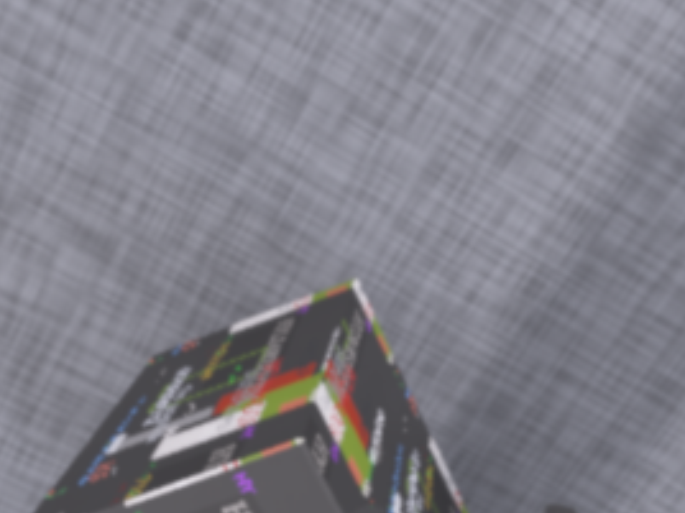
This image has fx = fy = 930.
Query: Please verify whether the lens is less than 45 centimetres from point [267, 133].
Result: Yes.
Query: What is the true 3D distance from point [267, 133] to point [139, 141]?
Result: 3.5 centimetres.
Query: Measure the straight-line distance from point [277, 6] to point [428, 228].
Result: 7.2 centimetres.
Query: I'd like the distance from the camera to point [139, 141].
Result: 27.0 centimetres.
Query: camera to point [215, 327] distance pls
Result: 28.6 centimetres.
